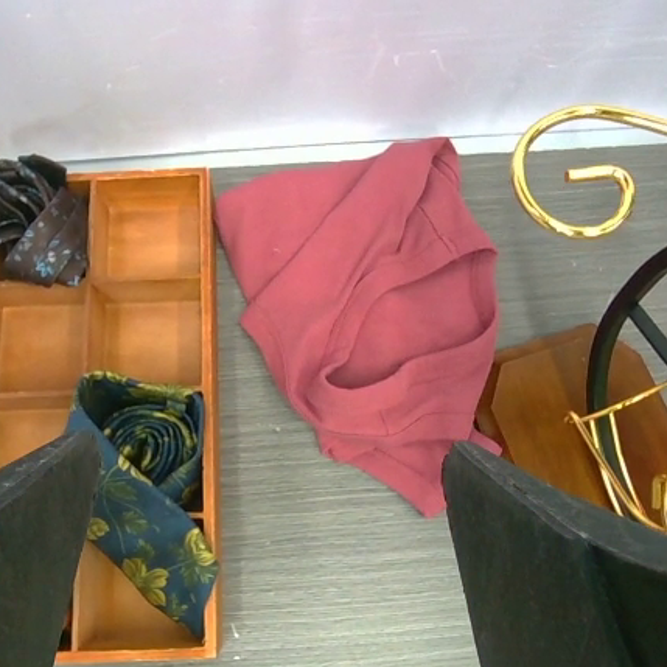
If the centre marker had to be moved to sit on the orange tray at (x=139, y=319), should the marker go right or left?
left
In an upside-down mirrored copy of this picture, flipped only top to bottom, which half holds the part of the orange tray at (x=139, y=319): right or left?
left
